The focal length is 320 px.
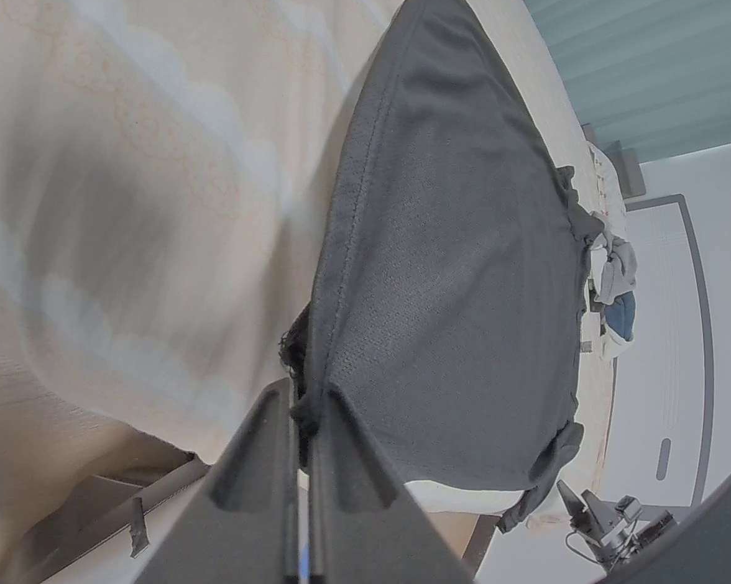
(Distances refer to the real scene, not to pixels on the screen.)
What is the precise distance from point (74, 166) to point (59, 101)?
0.020 meters

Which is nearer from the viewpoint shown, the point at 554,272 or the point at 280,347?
the point at 280,347

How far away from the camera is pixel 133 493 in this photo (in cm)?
28.6

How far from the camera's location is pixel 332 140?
12.6 centimetres

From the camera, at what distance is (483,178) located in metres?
0.231

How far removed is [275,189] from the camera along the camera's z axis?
10.6 centimetres

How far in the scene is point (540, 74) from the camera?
59.1cm

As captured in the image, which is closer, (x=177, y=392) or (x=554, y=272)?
(x=177, y=392)

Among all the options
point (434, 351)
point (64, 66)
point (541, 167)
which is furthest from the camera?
point (541, 167)

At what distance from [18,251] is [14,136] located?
3.0 centimetres

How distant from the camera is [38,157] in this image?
0.164ft

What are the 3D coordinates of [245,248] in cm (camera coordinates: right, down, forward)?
(-3.8, -1.3, 9.8)

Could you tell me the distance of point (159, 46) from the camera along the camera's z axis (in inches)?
2.71

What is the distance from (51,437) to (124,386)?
0.450 m

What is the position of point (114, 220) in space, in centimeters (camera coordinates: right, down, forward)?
(-6.7, -1.7, 6.8)

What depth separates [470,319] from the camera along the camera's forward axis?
0.688 feet

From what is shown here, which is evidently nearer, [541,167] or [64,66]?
[64,66]

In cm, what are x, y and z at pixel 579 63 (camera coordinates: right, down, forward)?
(110.9, -101.9, 120.5)

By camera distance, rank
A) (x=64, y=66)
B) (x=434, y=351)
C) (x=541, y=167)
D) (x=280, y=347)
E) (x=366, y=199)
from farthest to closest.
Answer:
1. (x=541, y=167)
2. (x=434, y=351)
3. (x=366, y=199)
4. (x=280, y=347)
5. (x=64, y=66)

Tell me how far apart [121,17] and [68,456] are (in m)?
0.536

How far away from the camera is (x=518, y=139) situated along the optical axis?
31.7cm

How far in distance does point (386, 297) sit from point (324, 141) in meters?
0.073

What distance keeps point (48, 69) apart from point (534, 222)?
0.385 metres
